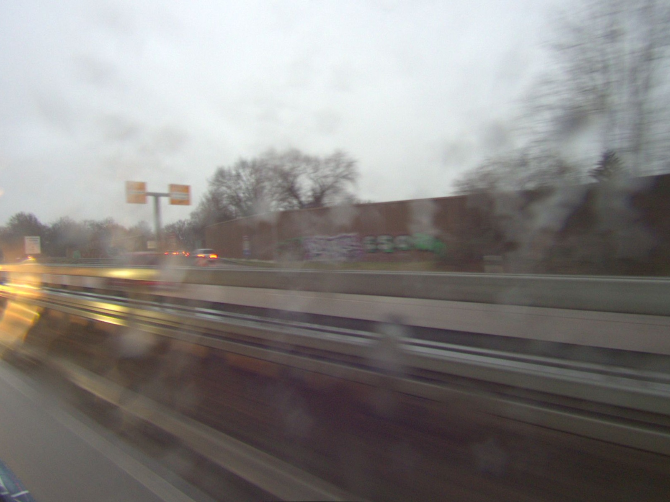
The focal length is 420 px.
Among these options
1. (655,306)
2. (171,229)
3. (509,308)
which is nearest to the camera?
(655,306)

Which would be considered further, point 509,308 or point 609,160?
point 609,160

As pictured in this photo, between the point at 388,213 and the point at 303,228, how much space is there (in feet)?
29.7

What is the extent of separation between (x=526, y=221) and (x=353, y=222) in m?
13.6

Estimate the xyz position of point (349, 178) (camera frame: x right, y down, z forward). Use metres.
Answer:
(1.57, -7.95, 47.20)

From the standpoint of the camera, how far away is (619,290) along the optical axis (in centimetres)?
231

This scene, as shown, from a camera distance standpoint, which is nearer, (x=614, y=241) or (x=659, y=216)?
(x=659, y=216)

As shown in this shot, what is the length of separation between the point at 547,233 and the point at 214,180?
4909 cm

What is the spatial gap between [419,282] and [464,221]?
28.7 m

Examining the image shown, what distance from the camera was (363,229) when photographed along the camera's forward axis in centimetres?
3523

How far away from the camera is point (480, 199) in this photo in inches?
976

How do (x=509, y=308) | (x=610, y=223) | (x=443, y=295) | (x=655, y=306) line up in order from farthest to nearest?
(x=610, y=223) → (x=443, y=295) → (x=509, y=308) → (x=655, y=306)

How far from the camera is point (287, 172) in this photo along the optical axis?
4184cm

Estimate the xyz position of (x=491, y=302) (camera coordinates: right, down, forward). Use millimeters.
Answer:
(1005, 323, 2740)

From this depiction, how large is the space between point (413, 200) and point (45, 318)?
1070 inches

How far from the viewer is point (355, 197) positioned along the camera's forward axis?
4401cm

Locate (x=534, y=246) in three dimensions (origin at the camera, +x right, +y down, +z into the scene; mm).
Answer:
(11234, -280, 24124)

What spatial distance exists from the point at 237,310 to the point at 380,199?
2552 cm

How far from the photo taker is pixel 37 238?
249 feet

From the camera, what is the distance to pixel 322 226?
124ft

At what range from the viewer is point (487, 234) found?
2899 cm

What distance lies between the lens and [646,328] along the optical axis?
225 centimetres

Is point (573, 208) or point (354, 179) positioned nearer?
point (573, 208)
